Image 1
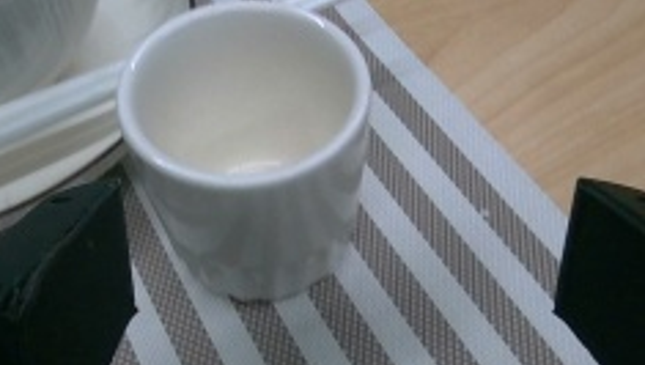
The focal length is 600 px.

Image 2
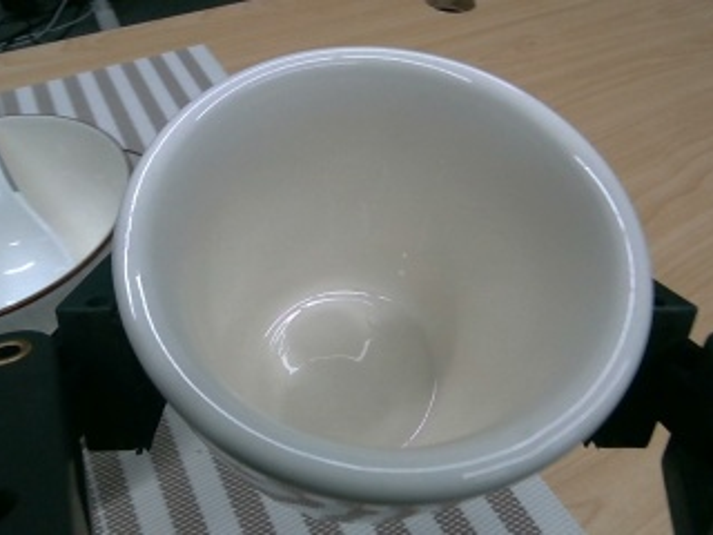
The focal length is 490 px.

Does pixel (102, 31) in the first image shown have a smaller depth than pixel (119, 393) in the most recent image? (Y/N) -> N
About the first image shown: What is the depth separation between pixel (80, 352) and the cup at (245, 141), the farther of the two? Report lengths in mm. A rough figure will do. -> 120 mm
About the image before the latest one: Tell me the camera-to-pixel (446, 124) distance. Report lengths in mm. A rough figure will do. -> 236 mm
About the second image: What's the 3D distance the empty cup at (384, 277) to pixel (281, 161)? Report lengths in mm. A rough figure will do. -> 41 mm
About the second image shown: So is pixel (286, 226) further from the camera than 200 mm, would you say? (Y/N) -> N
